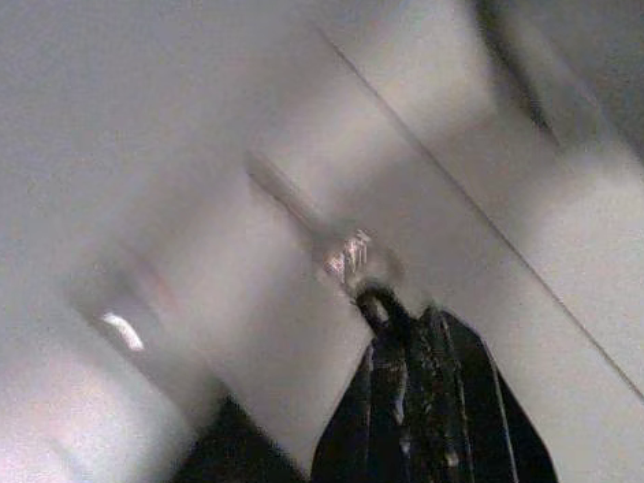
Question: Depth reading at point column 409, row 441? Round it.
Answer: 0.08 meters.

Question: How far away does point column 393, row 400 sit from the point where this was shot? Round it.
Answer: 0.09 meters.

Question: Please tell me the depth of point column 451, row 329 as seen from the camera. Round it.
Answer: 0.10 meters.

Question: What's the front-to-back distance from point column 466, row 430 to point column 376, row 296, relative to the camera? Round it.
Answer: 0.03 meters.

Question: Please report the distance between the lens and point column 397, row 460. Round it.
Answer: 0.08 meters.

